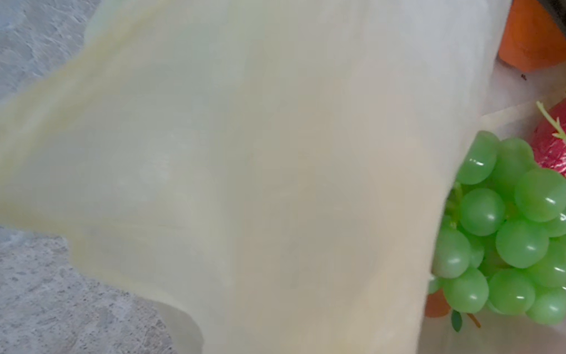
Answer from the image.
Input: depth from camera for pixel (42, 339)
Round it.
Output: 15cm
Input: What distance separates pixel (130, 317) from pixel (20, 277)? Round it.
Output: 4cm
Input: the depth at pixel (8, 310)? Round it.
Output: 15cm
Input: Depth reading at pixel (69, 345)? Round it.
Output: 15cm
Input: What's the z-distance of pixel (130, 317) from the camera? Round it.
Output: 15cm
